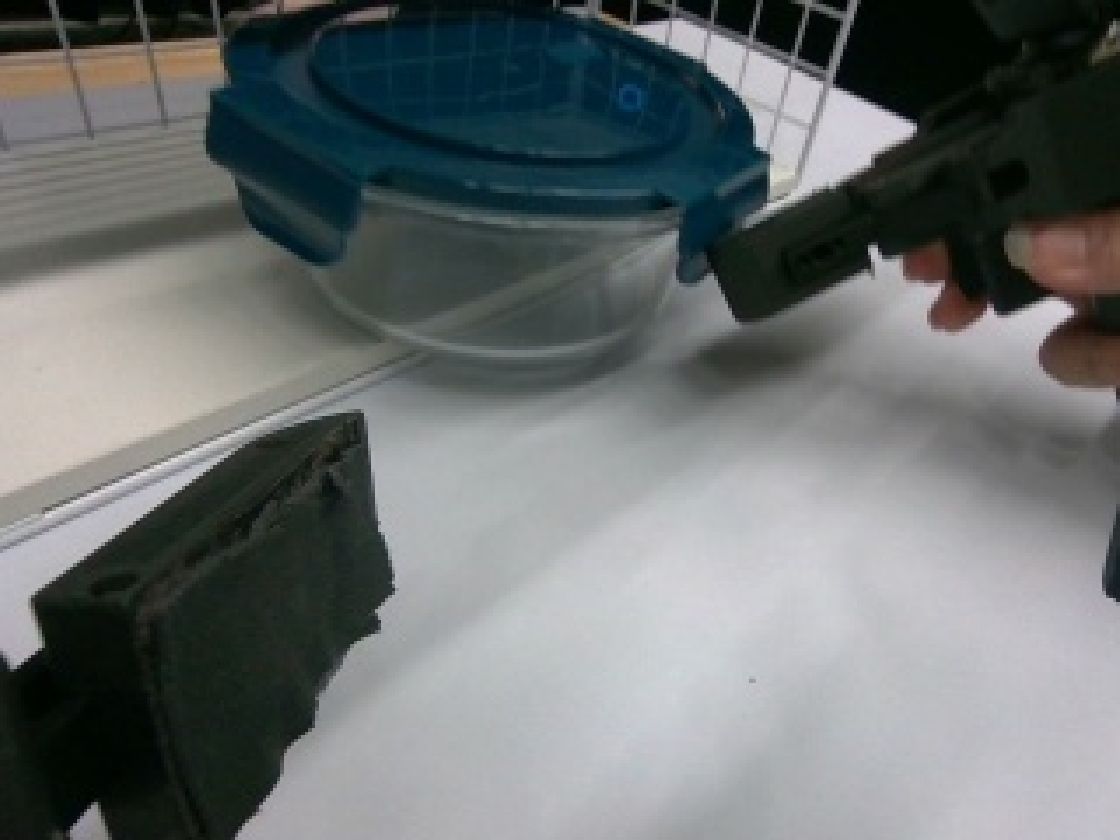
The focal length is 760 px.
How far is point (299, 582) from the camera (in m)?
0.07
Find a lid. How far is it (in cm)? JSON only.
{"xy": [498, 106], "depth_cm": 25.4}
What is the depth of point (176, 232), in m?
0.24
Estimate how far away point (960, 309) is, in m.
0.24
